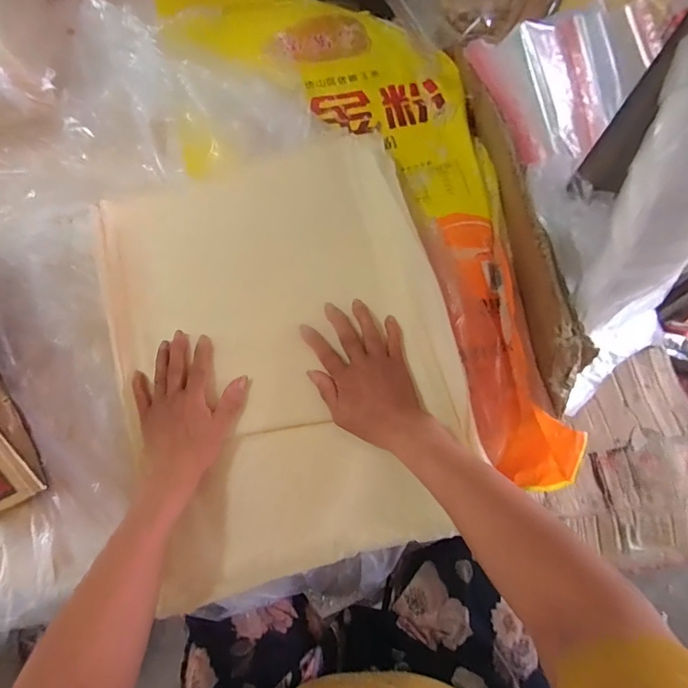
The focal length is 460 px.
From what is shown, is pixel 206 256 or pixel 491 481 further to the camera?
pixel 206 256

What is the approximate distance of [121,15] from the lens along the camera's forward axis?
0.620 m

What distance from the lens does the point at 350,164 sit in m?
0.588

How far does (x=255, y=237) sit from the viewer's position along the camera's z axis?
589 millimetres

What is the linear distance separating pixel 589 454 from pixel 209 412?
2.428ft

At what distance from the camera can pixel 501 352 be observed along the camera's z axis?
0.545 metres

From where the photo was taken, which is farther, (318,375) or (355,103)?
(355,103)

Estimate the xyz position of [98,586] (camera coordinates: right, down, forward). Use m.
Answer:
(-0.196, 0.193, 0.335)

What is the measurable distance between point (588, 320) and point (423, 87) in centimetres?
42.0

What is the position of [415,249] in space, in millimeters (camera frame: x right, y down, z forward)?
(78, -105, 536)

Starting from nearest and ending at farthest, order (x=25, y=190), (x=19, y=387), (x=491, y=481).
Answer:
(x=491, y=481), (x=19, y=387), (x=25, y=190)

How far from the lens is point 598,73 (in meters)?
0.577

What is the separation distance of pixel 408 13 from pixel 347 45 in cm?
9.2

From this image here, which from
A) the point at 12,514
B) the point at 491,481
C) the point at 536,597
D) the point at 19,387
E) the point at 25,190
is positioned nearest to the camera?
the point at 536,597

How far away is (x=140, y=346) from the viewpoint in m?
0.510

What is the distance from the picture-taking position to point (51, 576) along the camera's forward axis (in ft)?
1.338

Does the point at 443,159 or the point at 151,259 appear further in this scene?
the point at 443,159

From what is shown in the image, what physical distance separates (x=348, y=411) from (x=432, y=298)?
159 mm

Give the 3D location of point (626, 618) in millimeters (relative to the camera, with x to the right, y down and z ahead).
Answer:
(161, 158, 266)

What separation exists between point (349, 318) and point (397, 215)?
5.59 inches

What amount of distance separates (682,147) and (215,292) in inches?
17.58

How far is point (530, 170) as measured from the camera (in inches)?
19.50

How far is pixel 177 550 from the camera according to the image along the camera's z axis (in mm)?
427
